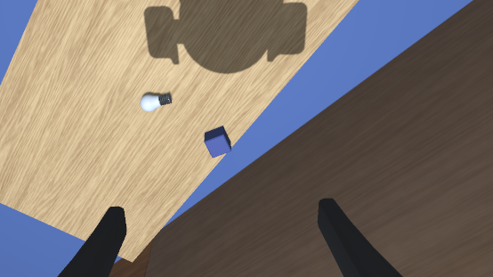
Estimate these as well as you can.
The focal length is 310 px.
### In 3D, how far are the fingertips from the block near [217, 142]? In mm, please.
276 mm

### In 3D, how far are the fingertips from the bulb near [154, 101]? In mm, please.
281 mm

### In 3D, how far are the fingertips from the spot at pixel [336, 11]? In mm, please.
323 mm

